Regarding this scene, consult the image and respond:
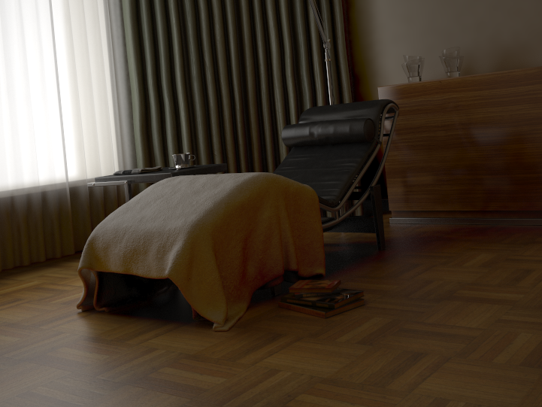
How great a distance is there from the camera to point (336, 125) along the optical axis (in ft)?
11.8

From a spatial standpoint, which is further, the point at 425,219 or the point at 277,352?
the point at 425,219

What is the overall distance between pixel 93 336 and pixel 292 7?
9.42ft

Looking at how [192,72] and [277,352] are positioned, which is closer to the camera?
[277,352]

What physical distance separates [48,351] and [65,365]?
0.67ft

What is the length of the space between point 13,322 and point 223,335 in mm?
1031

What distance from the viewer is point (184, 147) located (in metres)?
4.52

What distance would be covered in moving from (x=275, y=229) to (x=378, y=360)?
0.93 m

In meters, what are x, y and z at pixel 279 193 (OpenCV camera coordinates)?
(0.04, -0.04, 2.85)

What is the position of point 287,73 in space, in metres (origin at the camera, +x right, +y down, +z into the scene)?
(0.11, -0.91, 4.60)

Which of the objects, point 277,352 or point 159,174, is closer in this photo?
point 277,352

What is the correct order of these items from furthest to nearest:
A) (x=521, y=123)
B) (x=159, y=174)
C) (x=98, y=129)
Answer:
(x=98, y=129) > (x=521, y=123) > (x=159, y=174)

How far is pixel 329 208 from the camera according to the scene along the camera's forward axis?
3.18m

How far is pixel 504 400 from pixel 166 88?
3.36 metres

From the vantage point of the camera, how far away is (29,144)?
157 inches

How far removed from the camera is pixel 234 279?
2.63 meters

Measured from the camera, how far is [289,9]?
4613mm

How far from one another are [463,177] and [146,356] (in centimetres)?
241

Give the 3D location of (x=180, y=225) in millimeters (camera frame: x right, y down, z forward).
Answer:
(-339, 78, 2544)

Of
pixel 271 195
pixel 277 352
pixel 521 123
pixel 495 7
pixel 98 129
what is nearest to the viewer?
pixel 277 352

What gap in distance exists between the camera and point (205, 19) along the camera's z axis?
4.46m

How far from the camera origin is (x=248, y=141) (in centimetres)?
471

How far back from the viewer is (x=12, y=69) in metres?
3.89
